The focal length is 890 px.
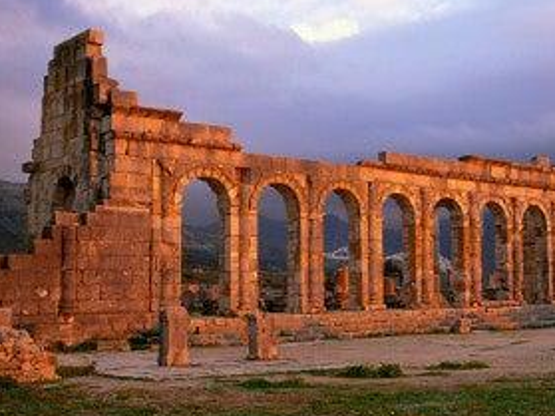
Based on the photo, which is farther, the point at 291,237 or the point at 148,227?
the point at 291,237

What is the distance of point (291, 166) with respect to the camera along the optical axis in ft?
82.0

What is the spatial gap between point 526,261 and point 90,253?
19.3 metres

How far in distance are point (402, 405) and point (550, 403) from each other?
163 cm

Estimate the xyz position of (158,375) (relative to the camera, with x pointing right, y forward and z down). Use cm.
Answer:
(-174, 1342, 247)

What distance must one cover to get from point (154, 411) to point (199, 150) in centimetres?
1398

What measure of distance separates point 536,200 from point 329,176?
1020cm

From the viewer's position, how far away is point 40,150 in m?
23.7

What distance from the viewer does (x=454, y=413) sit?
29.0 feet

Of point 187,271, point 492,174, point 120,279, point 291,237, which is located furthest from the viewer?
point 187,271

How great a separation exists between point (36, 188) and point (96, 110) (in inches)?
133

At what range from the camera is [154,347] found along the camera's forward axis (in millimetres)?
20140

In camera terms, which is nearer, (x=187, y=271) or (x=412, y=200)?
(x=412, y=200)

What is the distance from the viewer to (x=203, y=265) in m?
72.8

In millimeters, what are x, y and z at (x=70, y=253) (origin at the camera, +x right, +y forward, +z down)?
(-4482, 20094, 1001)

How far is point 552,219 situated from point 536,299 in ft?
10.1

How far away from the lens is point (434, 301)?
2828cm

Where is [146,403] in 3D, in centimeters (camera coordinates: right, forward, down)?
(-146, 1022, 219)

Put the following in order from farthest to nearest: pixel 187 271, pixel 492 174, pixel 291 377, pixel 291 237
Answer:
pixel 187 271 → pixel 492 174 → pixel 291 237 → pixel 291 377

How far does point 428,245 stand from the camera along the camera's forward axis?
2817cm

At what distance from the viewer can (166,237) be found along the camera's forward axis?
72.3ft

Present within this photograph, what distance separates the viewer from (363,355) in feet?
58.5

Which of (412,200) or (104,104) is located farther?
(412,200)
